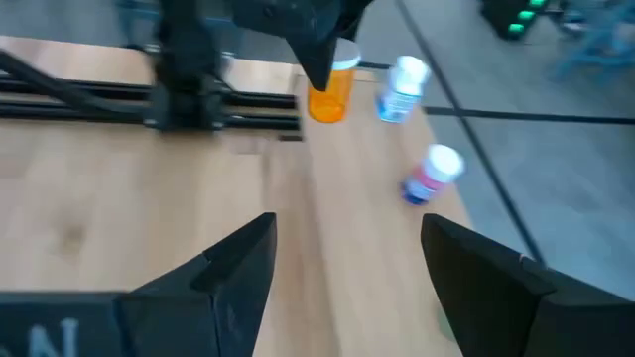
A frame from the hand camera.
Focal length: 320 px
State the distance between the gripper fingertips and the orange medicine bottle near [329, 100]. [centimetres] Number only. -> 20.4
